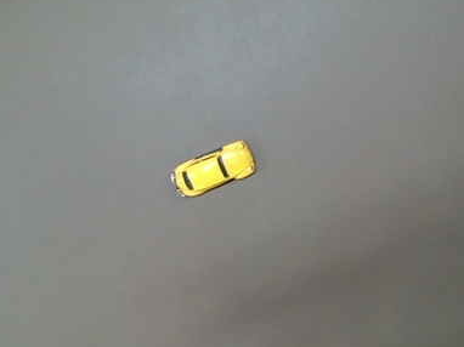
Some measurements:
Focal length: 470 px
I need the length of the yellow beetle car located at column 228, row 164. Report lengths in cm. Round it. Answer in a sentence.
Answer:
Taking its longest dimension, the yellow beetle car located at column 228, row 164 measures about 11 cm.
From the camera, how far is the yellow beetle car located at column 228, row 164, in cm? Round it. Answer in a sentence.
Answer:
The camera's distance to the yellow beetle car located at column 228, row 164 comes out to 61 cm.
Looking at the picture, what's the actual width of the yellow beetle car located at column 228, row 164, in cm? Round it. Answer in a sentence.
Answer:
The width across the yellow beetle car located at column 228, row 164 works out to 5 cm.
